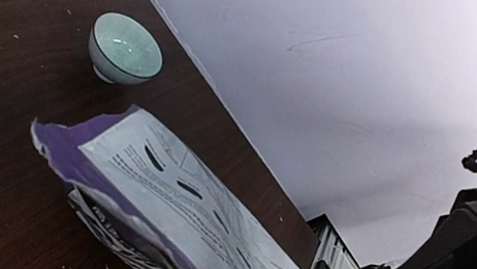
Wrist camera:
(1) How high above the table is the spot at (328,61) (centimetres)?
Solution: 19.4
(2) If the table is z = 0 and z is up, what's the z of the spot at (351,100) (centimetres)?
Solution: 19.0
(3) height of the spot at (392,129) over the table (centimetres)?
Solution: 22.8
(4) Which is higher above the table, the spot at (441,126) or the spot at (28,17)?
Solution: spot at (441,126)
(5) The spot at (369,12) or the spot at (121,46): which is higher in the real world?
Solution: spot at (369,12)
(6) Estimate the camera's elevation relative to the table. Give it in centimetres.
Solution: 32.4
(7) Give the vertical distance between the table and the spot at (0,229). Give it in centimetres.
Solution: 0.0
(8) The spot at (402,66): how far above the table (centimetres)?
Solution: 30.6
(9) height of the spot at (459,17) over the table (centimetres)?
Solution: 44.5
